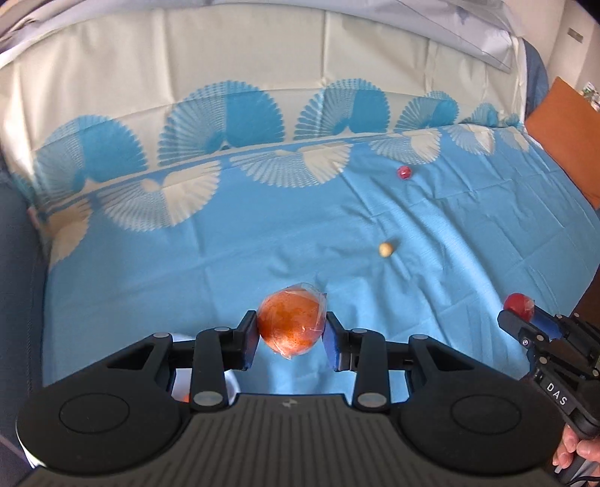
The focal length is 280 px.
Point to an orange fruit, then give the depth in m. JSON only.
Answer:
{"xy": [289, 325], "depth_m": 0.133}

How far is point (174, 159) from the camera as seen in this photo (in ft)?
1.69

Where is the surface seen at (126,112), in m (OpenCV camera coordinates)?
(-0.308, -0.256, 0.404)

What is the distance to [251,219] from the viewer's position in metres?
0.49

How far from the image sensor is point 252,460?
42 millimetres

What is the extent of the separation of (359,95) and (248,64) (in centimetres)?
27.2

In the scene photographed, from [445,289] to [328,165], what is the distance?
34.5 centimetres

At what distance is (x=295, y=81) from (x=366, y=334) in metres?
0.55

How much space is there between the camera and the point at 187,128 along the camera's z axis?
48.2 cm

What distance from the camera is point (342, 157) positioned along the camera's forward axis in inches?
23.35

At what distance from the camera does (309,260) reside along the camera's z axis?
17.63 inches

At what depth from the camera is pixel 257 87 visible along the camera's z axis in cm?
48.4

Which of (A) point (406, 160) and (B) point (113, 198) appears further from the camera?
(A) point (406, 160)

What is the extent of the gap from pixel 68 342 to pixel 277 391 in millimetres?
343

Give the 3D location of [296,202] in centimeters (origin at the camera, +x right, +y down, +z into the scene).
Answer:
(0.8, -8.9, 51.4)

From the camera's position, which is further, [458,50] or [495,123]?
[495,123]

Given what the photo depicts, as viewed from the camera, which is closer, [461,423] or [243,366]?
[461,423]

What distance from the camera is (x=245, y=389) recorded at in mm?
332
